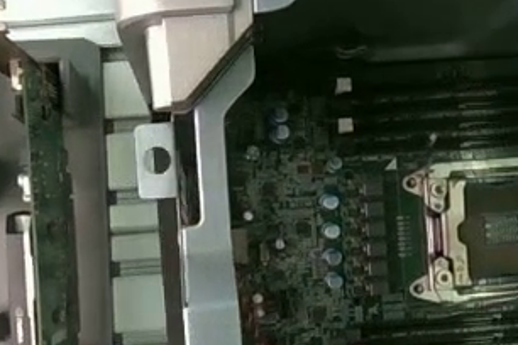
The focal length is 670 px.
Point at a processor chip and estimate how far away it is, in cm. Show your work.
Position in the image: (503, 234)
Edge pixels: (496, 160), (505, 295)
Size in pixels = sqrt((505 - 496)^2 + (295 - 160)^2) = 135 px
Physical size ≈ 7.2 cm
Depth = focal length * physical size / size in pixels = 670 * 7.2 / 135 = 35.7 cm
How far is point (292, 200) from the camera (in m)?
0.353
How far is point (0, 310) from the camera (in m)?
0.362
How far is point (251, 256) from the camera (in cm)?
35.3
